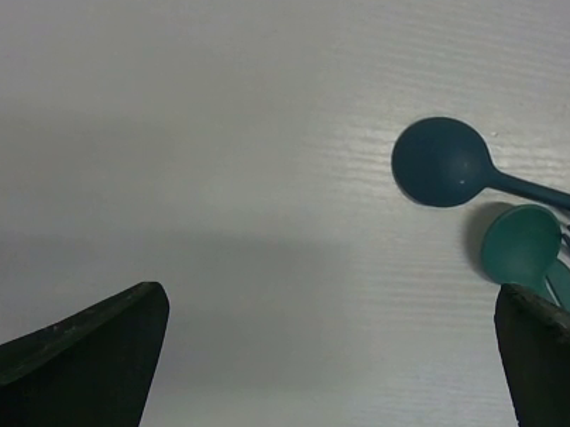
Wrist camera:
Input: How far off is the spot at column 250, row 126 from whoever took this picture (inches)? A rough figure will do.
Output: ~10 inches
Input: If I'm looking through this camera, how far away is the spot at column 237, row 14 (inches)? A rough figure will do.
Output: ~10 inches
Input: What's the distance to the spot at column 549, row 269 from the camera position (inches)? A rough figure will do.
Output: ~10 inches
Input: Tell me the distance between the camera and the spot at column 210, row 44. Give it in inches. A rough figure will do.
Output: ~10 inches
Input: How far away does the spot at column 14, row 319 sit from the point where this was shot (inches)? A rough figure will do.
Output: ~10 inches
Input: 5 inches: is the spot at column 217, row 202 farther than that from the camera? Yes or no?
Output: yes
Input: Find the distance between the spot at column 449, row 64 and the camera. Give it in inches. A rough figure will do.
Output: ~10 inches
